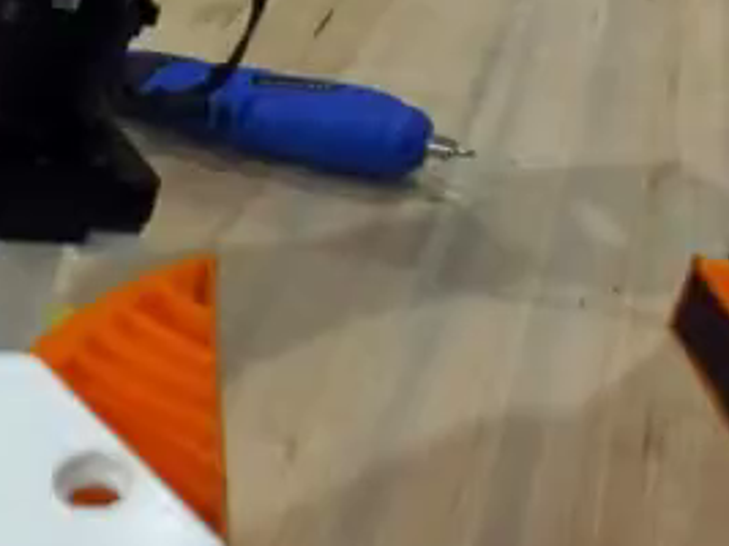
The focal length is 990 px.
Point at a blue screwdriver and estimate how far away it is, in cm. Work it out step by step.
Location: (339, 129)
Opposite edges: (128, 94), (471, 150)
Size in the image = sqrt((471 - 128)**2 + (150 - 94)**2) = 348 px
Actual size ~ 19.5 cm
Depth = focal length * actual size / size in the image = 990 * 19.5 / 348 = 55.5 cm
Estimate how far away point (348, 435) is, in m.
0.383
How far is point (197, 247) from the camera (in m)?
0.479
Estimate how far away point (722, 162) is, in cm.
55.9
